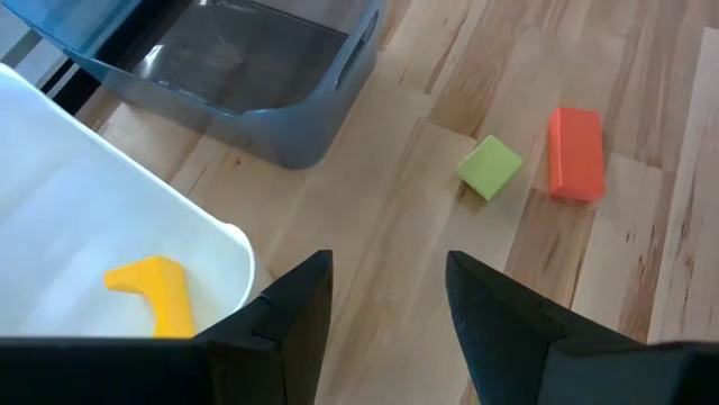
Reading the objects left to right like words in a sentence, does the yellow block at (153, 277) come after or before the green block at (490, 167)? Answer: before
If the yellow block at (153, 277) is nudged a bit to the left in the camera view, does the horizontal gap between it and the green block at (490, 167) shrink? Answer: no
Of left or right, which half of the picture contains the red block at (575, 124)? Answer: right
